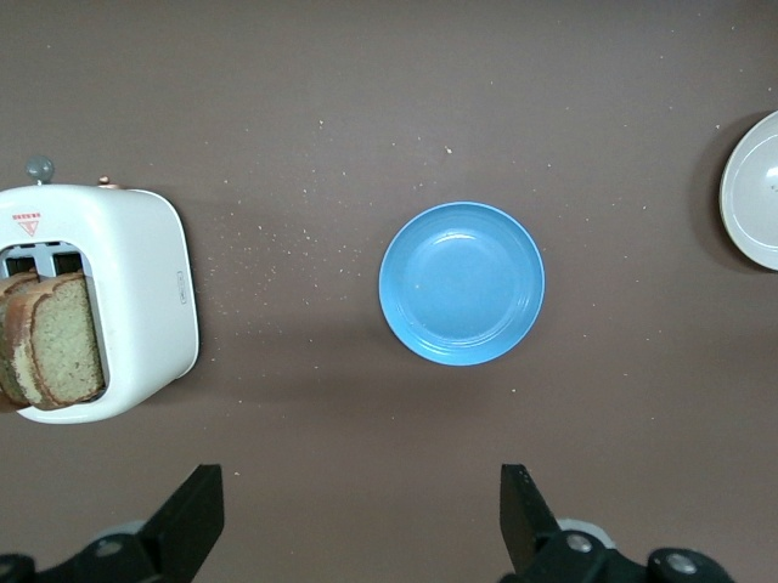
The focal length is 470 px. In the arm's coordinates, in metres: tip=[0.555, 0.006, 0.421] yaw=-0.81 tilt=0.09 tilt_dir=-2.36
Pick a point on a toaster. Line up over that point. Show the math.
Toaster: pixel (119, 236)
Going straight down, the gripper lands at: (383, 289)
Gap right in the image ≈ -0.239 m
Gap up in the image ≈ 0.075 m
Image right, in the arm's axes = (cos(yaw), sin(yaw)) = (cos(-0.81), sin(-0.81)) = (0.689, -0.724)
Image up, in the arm's axes = (-sin(yaw), cos(yaw)) = (0.724, 0.689)
Move = gap right * image right + gap up * image up = -0.239 * (0.689, -0.724) + 0.075 * (0.724, 0.689) = (-0.110, 0.225) m
New position = tip + move = (0.555, 0.006) + (-0.110, 0.225) = (0.445, 0.231) m
Length of the move = sqrt((-0.110)^2 + 0.225^2) = 0.250 m
Lined up already (within 0.02 m)? 0.250 >= 0.02, so no
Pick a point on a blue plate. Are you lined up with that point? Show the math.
Blue plate: pixel (460, 279)
Going straight down, the gripper lands at: (383, 289)
Gap right in the image ≈ 0.093 m
Gap up in the image ≈ 0.007 m
Image right, in the arm's axes = (cos(yaw), sin(yaw)) = (cos(-0.81), sin(-0.81)) = (0.689, -0.724)
Image up, in the arm's axes = (-sin(yaw), cos(yaw)) = (0.724, 0.689)
Move = gap right * image right + gap up * image up = 0.093 * (0.689, -0.724) + 0.007 * (0.724, 0.689) = (0.069, -0.063) m
New position = tip + move = (0.555, 0.006) + (0.069, -0.063) = (0.624, -0.057) m
Length of the move = sqrt(0.069^2 + (-0.063)^2) = 0.093 m
Lined up (within 0.02 m)? 0.093 >= 0.02, so no
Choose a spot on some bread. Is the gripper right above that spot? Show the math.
Bread: pixel (52, 349)
Going straight down, the gripper lands at: (383, 289)
Gap right in the image ≈ -0.265 m
Gap up in the image ≈ -0.011 m
Image right, in the arm's axes = (cos(yaw), sin(yaw)) = (cos(-0.81), sin(-0.81)) = (0.689, -0.724)
Image up, in the arm's axes = (-sin(yaw), cos(yaw)) = (0.724, 0.689)
Move = gap right * image right + gap up * image up = -0.265 * (0.689, -0.724) + (-0.011) * (0.724, 0.689) = (-0.191, 0.184) m
New position = tip + move = (0.555, 0.006) + (-0.191, 0.184) = (0.364, 0.190) m
Length of the move = sqrt((-0.191)^2 + 0.184^2) = 0.265 m
Lined up (within 0.02 m)? 0.265 >= 0.02, so no
